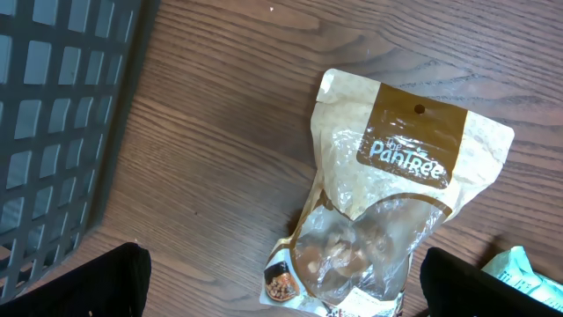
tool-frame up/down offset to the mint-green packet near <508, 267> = Down 0.104 m.
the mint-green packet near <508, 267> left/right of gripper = Right.
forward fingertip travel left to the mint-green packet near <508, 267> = 0.094 m.
